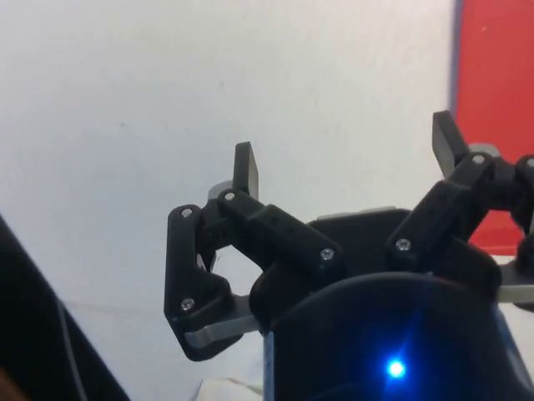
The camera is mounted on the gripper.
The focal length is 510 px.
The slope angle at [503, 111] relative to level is 2 deg.
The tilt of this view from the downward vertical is 41 deg.
